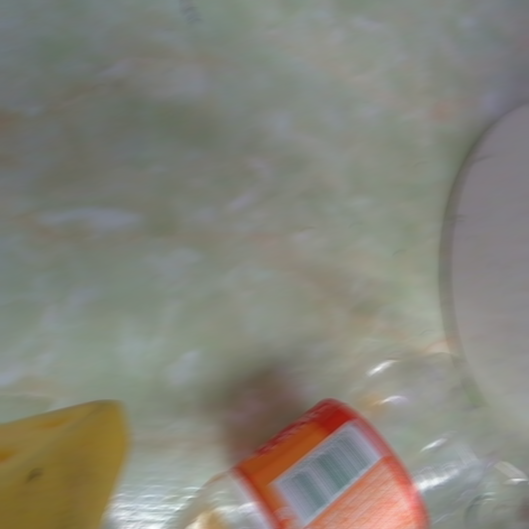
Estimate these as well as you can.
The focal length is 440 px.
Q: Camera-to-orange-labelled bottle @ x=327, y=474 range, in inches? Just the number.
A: 5.3
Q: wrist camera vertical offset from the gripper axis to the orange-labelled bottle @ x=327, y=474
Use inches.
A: 2.0 down
